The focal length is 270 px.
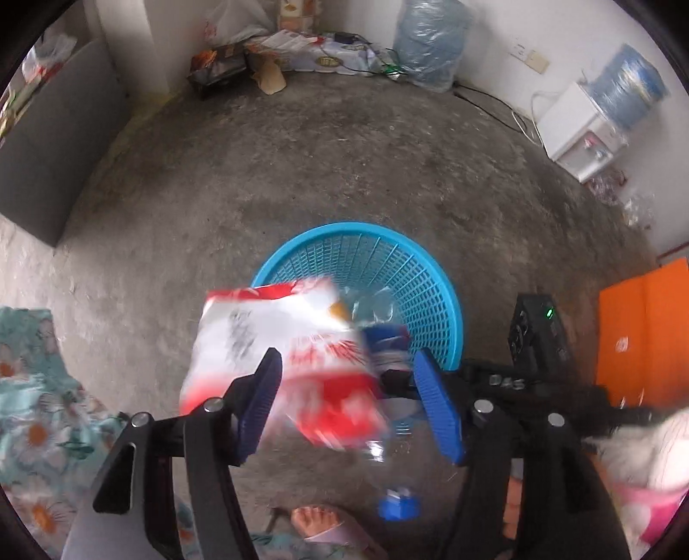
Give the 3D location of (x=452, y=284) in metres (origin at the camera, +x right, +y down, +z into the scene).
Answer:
(0.238, -0.012, 0.552)

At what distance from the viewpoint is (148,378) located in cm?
42.0

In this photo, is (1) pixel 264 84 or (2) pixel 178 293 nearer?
(2) pixel 178 293

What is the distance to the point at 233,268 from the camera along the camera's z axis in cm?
50.0

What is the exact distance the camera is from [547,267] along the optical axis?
0.613 m

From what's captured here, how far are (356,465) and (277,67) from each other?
1.114 metres

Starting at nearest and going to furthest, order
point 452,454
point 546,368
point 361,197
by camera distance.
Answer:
point 452,454, point 546,368, point 361,197

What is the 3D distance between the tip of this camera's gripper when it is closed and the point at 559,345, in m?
0.161

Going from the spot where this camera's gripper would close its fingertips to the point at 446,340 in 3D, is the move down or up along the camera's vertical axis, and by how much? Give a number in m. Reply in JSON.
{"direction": "down", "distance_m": 0.028}

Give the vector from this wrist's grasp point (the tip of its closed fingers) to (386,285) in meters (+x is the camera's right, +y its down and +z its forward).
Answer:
(0.063, -0.040, 0.267)

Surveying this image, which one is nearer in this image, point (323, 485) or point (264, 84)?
point (323, 485)

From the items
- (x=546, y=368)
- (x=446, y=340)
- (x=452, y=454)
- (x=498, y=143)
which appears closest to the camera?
(x=452, y=454)

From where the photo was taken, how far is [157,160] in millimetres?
540

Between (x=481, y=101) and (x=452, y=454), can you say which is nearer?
(x=452, y=454)

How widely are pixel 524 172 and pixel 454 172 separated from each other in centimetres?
34.1

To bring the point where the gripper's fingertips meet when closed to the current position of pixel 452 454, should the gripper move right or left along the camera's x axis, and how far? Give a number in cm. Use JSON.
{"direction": "right", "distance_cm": 3.4}

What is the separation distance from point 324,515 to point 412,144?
90.8 cm

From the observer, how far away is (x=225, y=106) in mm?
610

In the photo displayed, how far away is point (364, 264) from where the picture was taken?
381 mm

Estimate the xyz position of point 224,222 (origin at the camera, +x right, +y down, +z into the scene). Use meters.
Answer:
(-0.262, -0.146, 0.521)

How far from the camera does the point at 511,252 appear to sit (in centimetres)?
60.1

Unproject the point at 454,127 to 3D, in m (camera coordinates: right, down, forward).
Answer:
(0.361, -0.531, 0.698)

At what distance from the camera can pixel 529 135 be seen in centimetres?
78.3

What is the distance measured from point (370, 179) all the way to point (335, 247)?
0.329m

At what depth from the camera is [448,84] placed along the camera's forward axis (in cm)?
74.2

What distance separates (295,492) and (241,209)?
1.981ft

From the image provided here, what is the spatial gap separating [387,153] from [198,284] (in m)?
0.555
